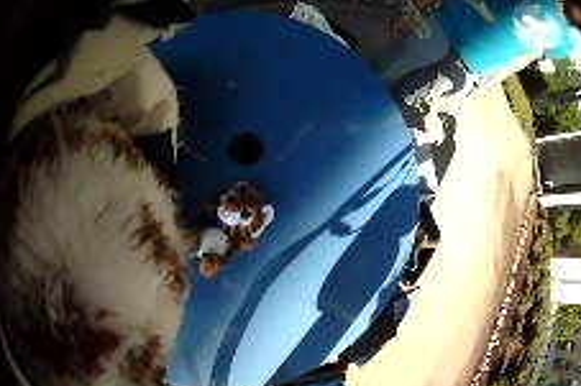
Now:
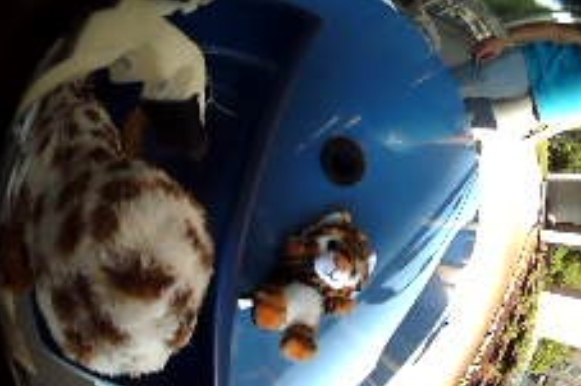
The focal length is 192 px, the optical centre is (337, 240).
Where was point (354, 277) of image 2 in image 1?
[246, 218]
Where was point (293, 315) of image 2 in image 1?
[206, 247]
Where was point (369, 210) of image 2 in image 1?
[275, 179]
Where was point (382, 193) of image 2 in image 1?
[285, 164]
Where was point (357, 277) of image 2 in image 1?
[249, 219]
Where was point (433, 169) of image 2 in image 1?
[342, 139]
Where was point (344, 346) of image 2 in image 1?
[274, 290]
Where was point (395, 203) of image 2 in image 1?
[300, 170]
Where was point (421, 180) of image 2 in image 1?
[327, 149]
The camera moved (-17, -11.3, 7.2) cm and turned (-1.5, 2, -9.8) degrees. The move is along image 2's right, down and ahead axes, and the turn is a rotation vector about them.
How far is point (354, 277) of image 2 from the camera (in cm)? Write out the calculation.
Same point in image 1: (246, 218)
Lens distortion: small
Corrected for the turn = (246, 218) rotated by (1.5, -2, 9.8) degrees = (243, 196)
Disparity in x = 243 − 354 = -111 px
Pixels from centre = 243 − 337 = -94 px
Depth = (focal length × move right − pixels from centre × move ahead) ÷ disparity = (192 × (-17) − (-94) × 7.2) ÷ (-111) = (-3264 − (-676.8)) ÷ (-111) = -2587.2 ÷ (-111) = 23.3 cm
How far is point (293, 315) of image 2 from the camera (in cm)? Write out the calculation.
Same point in image 1: (206, 247)
Lens distortion: too large to triangulate
Estimated depth ≈ 19.0 cm
